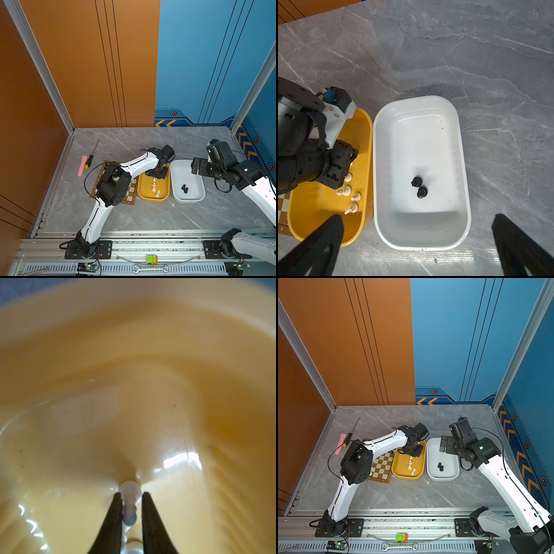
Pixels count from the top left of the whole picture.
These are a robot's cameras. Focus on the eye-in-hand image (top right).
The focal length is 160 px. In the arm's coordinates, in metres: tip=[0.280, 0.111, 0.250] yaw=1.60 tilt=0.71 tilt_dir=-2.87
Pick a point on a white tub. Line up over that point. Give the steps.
White tub: pixel (424, 143)
Going straight down, the gripper lands at: (438, 184)
Offset right in the picture ≈ -0.031 m
Offset up in the picture ≈ 0.082 m
Picture right, in the arm's axes = (cos(yaw), sin(yaw)) = (cos(1.60), sin(1.60)) = (-0.029, 1.000)
Picture up, in the arm's axes = (-sin(yaw), cos(yaw)) = (-1.000, -0.029)
Move = offset right × picture right + offset up × picture up = -0.031 × (-0.029, 1.000) + 0.082 × (-1.000, -0.029) = (-0.081, -0.033) m
New position = tip + move = (0.280, 0.111) + (-0.081, -0.033) = (0.199, 0.078) m
Distance to move = √((-0.081)² + (-0.033)²) = 0.087 m
Already lined up (within 0.02 m)? 0.087 ≥ 0.02, so no
